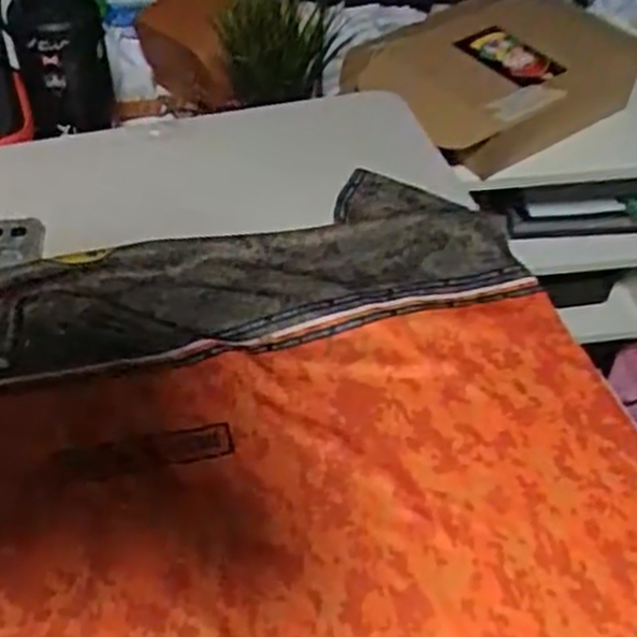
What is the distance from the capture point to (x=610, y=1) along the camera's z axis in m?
1.120

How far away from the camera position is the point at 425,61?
1.039 metres

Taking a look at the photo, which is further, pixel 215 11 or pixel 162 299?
pixel 215 11

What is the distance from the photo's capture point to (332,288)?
0.704m

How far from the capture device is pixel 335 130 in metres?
0.903

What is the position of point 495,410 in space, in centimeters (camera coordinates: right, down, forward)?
(13.7, 7.1, 63.7)

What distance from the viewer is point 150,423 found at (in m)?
0.624

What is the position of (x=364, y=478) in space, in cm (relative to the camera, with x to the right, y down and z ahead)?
(3.3, 11.6, 59.6)

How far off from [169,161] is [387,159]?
24.1 cm

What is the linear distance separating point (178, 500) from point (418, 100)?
61.7 cm

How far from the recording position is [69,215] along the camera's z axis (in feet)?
2.917

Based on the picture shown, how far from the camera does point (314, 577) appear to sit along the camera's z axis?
0.545 m

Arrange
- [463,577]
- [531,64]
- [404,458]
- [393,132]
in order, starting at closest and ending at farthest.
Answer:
[463,577] < [404,458] < [393,132] < [531,64]

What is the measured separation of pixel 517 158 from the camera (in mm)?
987

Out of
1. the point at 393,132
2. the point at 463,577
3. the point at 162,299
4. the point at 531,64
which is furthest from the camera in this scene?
the point at 531,64

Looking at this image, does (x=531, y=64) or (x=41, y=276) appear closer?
(x=41, y=276)

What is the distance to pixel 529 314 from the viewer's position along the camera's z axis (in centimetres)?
69.5

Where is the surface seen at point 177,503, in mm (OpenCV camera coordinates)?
(-100, 131, 587)

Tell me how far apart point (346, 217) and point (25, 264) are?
0.285 meters

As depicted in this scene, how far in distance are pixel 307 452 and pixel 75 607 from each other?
0.617 feet

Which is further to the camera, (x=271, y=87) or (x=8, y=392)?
(x=271, y=87)

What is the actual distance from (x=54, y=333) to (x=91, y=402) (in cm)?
6.9

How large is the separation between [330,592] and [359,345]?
0.204 m
